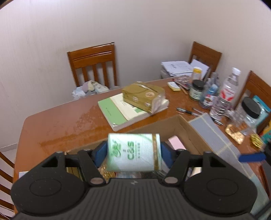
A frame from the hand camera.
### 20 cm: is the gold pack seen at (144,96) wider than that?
no

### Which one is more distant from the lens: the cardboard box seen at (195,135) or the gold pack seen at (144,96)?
the gold pack

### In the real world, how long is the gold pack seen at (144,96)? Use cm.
approximately 14 cm

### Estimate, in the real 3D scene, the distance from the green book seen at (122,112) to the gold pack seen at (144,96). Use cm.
approximately 10 cm

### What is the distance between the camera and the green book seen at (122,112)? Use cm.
approximately 45 cm

